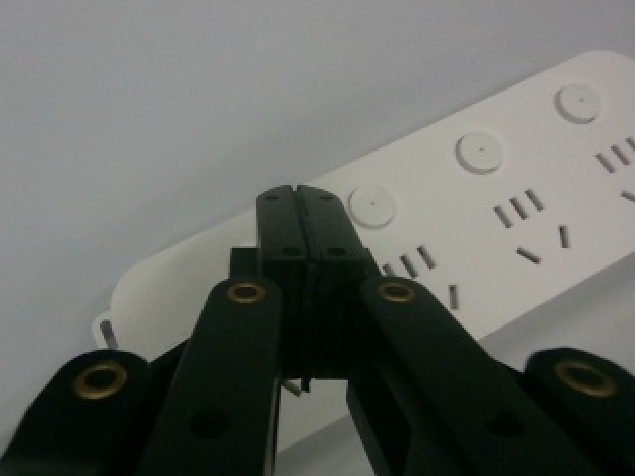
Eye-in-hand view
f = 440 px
(1) Sweeping your gaze down the frame from its upper edge, which would you notice first, the power strip or the round button near x=579, y=100?
Solution: The round button.
(2) Would panning the wrist camera slightly left bring the round button near x=579, y=100 nearer the image centre?
Solution: No.
